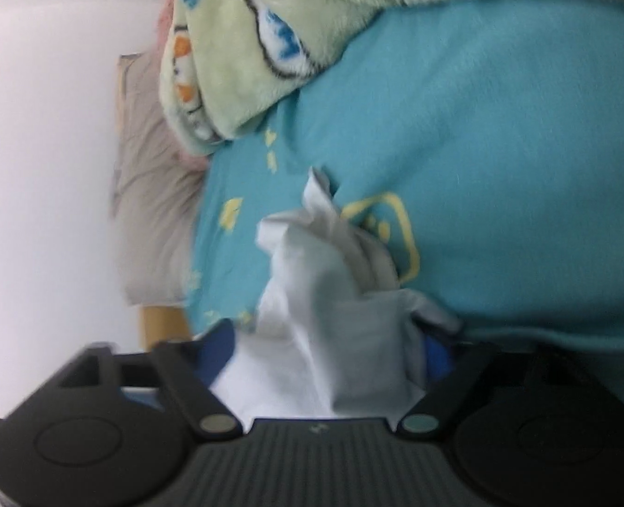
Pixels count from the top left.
What is the depth value of the T-shirt at (315, 289) in cm? Leave out the unit. 12.7
The spot at pixel (271, 42) is less than 9.8cm from camera, true? no
How far away does the spot at pixel (251, 453) sit from the point where this was shot in cm? Leave out the unit. 5.0
what is distance between the T-shirt at (315, 289) and the spot at pixel (446, 240)
I need it in cm. Leave out the unit. 5.5
How far is the spot at pixel (551, 38) away from the spot at pixel (251, 453) in cm? Leave out the unit. 13.2
Which is the far one, the spot at pixel (446, 240) or the spot at pixel (551, 38)? spot at pixel (446, 240)
